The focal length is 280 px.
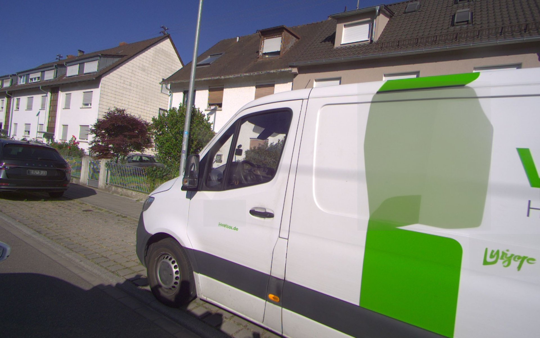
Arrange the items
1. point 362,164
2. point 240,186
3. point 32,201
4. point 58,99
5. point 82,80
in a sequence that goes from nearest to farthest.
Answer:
point 362,164
point 240,186
point 32,201
point 82,80
point 58,99

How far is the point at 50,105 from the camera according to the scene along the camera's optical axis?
26631 millimetres

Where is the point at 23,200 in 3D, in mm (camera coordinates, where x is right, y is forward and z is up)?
(-6441, 7227, -593)

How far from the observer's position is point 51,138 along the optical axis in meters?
26.2

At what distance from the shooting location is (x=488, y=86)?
5.31 feet

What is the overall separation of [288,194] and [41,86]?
111 feet

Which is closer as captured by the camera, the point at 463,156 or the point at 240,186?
the point at 463,156

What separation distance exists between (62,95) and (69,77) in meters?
1.74

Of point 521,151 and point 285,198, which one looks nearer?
point 521,151

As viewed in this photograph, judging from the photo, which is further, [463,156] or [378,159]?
[378,159]

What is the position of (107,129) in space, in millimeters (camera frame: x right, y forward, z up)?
(-7969, 13468, 2188)

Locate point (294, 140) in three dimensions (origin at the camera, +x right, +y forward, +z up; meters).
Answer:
(0.19, 2.24, 0.28)

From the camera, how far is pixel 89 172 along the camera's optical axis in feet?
36.4

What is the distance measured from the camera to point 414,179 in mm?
1759

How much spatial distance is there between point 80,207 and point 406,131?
7.89 meters

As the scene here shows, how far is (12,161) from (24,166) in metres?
0.23

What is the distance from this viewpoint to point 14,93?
32071 mm

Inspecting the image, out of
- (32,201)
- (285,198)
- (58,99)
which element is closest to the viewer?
(285,198)

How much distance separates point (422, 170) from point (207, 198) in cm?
180

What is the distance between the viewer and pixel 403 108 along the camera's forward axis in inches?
72.7

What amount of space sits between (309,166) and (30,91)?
38783mm

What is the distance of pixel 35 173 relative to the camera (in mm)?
6904

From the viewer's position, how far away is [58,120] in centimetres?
2572
